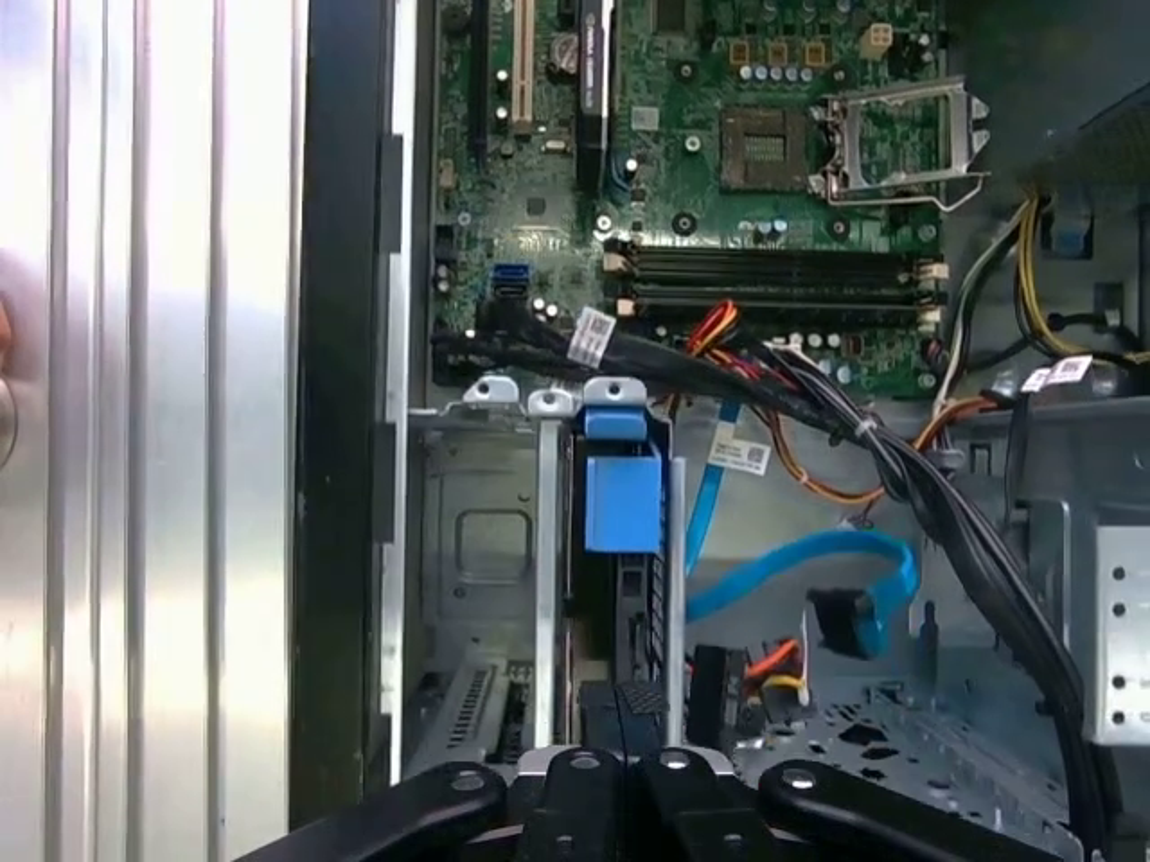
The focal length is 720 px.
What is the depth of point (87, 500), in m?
0.352
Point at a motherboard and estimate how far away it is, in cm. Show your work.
Position in the image: (653, 160)
Opposite edges: (435, 183), (940, 200)
Size in the image = sqrt((940 - 435)**2 + (200 - 183)**2) = 505 px
Physical size ~ 23.4 cm
Depth = focal length * physical size / size in the image = 720 * 23.4 / 505 = 33.4 cm
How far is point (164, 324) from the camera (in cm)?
35.4
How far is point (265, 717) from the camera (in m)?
0.353
